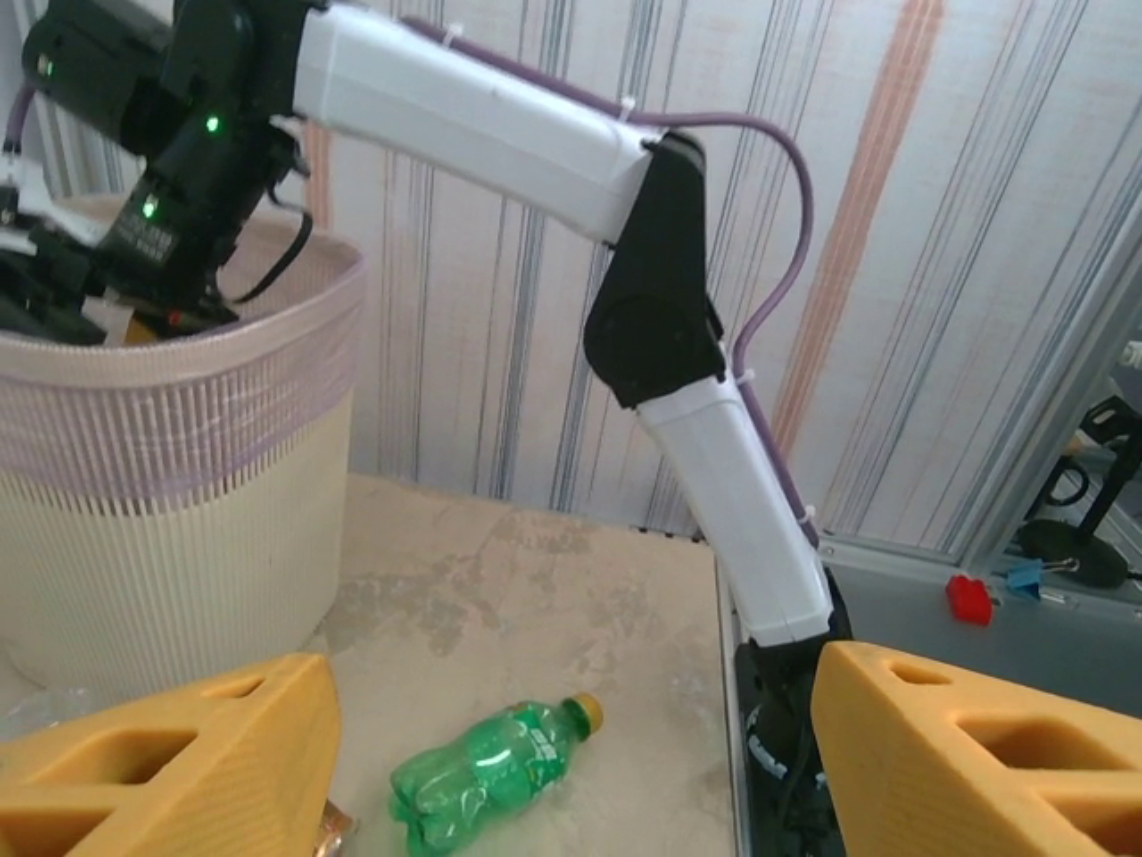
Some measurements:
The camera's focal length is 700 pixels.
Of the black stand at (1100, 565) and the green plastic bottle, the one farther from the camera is the black stand.
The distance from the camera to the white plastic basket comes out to 38 centimeters.
